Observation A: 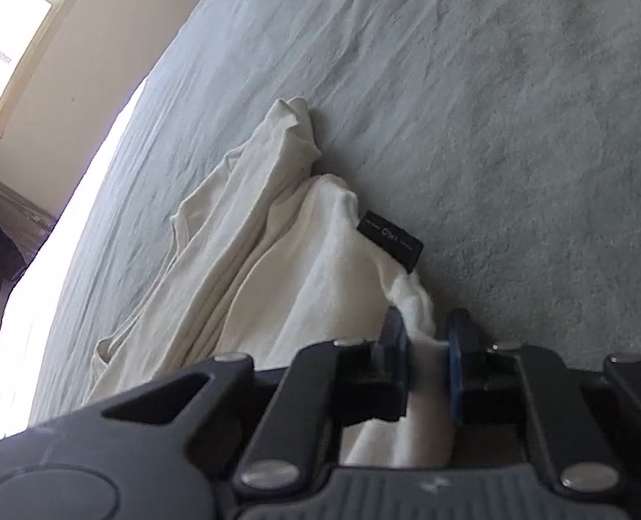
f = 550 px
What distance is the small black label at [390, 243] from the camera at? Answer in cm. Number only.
16.6
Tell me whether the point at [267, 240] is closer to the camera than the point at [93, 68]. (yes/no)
Yes
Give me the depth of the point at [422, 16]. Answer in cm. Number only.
27.6
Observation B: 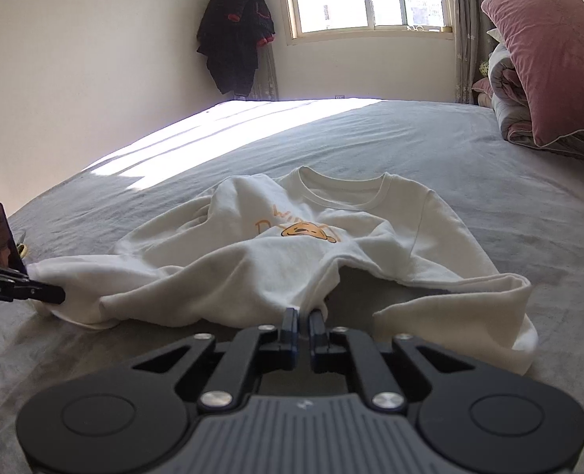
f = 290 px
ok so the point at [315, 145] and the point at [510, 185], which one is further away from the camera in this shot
point at [315, 145]
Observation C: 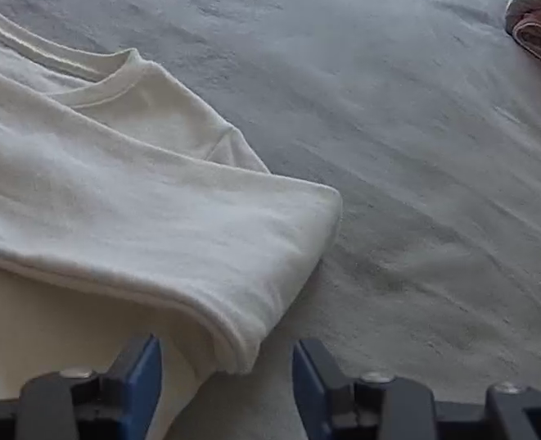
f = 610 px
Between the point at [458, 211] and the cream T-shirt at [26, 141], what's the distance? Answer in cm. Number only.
26.3
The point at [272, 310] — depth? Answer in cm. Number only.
21.2
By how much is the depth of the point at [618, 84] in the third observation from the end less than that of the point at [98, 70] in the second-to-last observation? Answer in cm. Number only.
129.8
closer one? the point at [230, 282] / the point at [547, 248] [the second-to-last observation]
point at [230, 282]
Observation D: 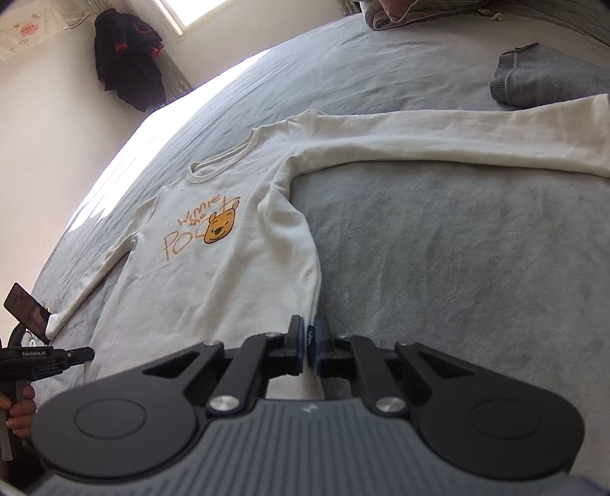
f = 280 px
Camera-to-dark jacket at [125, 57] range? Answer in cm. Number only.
160.6
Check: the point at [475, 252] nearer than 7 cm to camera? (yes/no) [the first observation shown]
No
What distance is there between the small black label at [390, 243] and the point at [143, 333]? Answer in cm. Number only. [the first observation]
20.9
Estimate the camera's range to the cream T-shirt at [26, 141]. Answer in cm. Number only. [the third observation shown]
25.5
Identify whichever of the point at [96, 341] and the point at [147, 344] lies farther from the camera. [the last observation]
point at [96, 341]
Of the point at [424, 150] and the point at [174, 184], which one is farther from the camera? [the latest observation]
point at [174, 184]
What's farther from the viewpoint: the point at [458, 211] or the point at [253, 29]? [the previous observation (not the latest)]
point at [253, 29]
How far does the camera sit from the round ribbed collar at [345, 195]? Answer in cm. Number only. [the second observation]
38.9
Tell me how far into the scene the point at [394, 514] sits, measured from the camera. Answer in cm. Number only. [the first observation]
5.5
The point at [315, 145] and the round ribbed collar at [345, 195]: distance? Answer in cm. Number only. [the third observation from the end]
34.6
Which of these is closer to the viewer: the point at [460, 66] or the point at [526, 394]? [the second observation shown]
point at [526, 394]
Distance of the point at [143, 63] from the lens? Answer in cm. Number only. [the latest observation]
172.6
